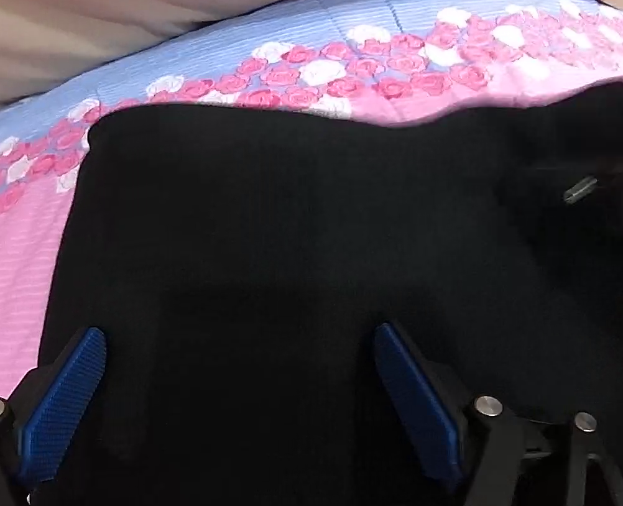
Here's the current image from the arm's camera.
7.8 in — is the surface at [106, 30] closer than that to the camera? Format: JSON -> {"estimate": false}
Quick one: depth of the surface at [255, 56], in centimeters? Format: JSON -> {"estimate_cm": 29.6}
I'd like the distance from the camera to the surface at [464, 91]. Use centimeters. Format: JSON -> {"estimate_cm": 23.8}
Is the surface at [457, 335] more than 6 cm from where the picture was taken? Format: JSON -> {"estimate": true}
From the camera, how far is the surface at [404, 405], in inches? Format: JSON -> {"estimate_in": 3.8}
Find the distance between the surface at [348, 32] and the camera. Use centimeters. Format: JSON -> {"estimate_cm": 30.0}
